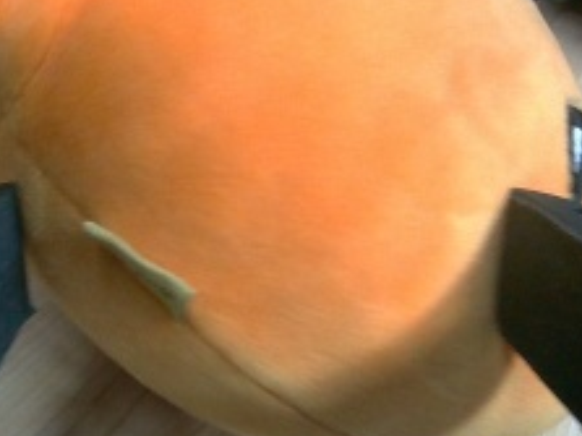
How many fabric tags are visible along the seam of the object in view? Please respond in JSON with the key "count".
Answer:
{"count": 1}
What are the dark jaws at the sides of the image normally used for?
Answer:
Gripping and holding objects.
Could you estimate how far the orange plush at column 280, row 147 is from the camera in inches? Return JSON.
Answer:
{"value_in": 3.4}
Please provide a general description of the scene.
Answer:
A rounded, soft-looking orange object fills most of the view, with dark gripper parts at the left and right edges. A seam runs across its lower part, and a greyish surface is partly visible beneath it.
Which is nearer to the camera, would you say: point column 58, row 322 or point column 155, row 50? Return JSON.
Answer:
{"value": "point column 155, row 50"}
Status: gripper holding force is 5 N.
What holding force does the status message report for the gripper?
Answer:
5 N
